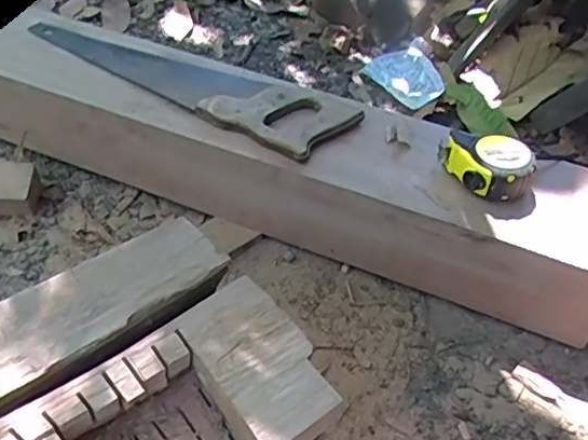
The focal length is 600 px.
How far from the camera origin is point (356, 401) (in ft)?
2.250

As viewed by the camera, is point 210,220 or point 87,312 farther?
point 210,220

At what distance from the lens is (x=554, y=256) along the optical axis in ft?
2.104

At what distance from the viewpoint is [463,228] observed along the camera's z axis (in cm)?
67.4

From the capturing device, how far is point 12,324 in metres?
0.366

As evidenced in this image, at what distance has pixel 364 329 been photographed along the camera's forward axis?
0.755 m

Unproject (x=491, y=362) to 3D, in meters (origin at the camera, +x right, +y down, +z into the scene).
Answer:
(0.238, 0.172, 0.721)

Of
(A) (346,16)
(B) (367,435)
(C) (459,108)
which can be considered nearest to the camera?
(B) (367,435)

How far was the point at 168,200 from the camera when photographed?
0.892m

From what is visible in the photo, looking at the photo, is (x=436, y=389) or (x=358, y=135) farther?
(x=358, y=135)

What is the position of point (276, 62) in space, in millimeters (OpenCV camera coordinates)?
(-34, -311, 1188)

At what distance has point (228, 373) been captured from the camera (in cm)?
35.5

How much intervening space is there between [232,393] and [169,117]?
52.3cm

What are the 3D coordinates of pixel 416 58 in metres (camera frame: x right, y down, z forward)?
(0.236, -0.309, 1.153)

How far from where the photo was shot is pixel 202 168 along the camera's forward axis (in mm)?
805

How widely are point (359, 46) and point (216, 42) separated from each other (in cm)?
29.1

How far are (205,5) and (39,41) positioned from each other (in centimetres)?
48.9

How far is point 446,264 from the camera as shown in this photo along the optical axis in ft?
2.373

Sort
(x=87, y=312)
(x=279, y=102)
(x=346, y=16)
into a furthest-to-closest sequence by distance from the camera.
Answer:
1. (x=346, y=16)
2. (x=279, y=102)
3. (x=87, y=312)

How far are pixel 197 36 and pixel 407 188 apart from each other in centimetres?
69.7

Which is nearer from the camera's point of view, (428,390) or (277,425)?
(277,425)

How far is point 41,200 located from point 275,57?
21.18 inches

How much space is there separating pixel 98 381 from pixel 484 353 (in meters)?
0.523
